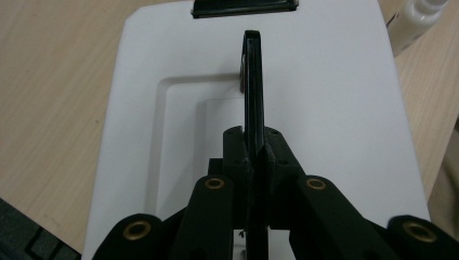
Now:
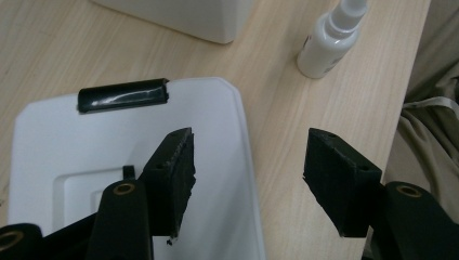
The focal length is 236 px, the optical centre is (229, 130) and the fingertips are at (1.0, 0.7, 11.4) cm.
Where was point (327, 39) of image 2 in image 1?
[414, 14]
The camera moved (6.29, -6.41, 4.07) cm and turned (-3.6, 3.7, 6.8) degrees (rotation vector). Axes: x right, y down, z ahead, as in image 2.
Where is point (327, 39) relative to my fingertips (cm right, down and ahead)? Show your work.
Match in image 1: (414, 14)
Lens distortion: small
Corrected for the turn = (414, 14) rotated by (3.6, -3.7, -6.8) degrees = (381, -19)
Parallax in y = -19 - 39 = -58 px
Pixels from centre = -19 - 130 = -149 px
Depth = (focal length * move down - pixels from centre * move ahead) / parallax = (236 * (-6.41) - (-149) * 4.07) / (-58) = (-1512.76 - (-606.43)) / (-58) = -906.33 / (-58) = 15.6 cm
Right of the camera = (x - centre x) * depth / focal length = (327 - 229) * 15.6 / 236 = 6.5 cm
Down from the camera = (y - centre y) * depth / focal length = (39 - 130) * 15.6 / 236 = -6.0 cm
From the fingertips = (right, down, depth) - fingertips = (6.5, -6.0, 15.6) - (1.0, 0.7, 11.4) = (5.5, -6.7, 4.2) cm
Between the fingers? no
